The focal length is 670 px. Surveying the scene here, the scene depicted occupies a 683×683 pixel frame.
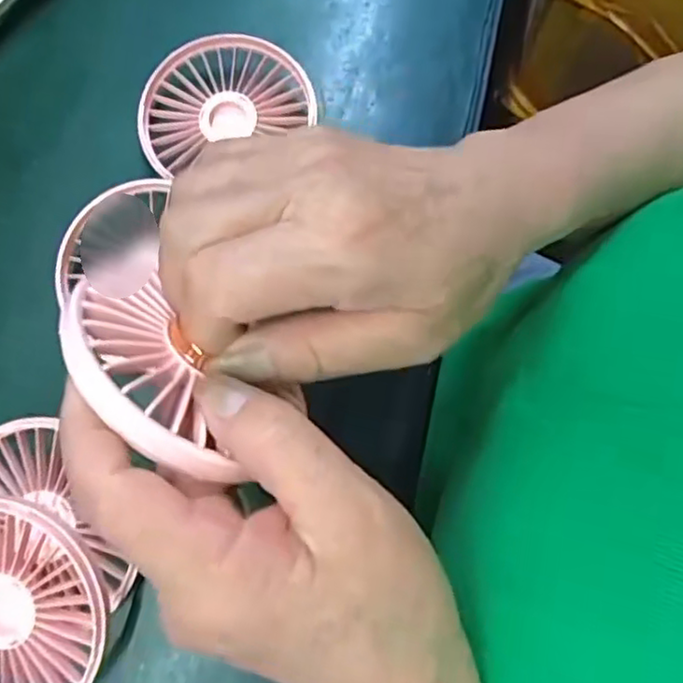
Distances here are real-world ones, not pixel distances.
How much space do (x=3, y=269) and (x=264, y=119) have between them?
153 mm

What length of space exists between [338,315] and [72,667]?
0.181 m

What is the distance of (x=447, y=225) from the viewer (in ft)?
0.658

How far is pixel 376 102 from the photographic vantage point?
0.349 meters

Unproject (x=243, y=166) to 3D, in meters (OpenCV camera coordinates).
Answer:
(-0.030, -0.054, 0.202)

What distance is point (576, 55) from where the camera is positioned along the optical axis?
0.542m

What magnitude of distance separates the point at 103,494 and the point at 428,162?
0.462 ft

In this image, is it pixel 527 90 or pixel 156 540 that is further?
pixel 527 90

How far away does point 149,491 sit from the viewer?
173mm

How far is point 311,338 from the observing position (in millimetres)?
199

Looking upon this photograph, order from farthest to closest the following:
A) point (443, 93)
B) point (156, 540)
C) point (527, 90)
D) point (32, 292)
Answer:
point (527, 90) → point (443, 93) → point (32, 292) → point (156, 540)

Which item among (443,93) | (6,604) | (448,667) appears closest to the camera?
(448,667)

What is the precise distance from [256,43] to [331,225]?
198mm

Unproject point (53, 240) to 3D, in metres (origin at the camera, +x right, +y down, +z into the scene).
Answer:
(-0.145, -0.051, 0.324)

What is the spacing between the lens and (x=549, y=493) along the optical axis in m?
0.243

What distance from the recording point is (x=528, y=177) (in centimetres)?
23.4

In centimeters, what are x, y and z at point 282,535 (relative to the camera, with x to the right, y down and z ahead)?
(-1.6, 5.0, 17.7)

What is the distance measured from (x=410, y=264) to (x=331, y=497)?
6.7 cm

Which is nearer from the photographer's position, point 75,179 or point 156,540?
point 156,540

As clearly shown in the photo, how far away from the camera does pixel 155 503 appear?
171mm

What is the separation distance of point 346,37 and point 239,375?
23.7cm

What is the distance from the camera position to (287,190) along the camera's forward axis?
190mm

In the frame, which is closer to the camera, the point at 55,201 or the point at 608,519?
the point at 608,519
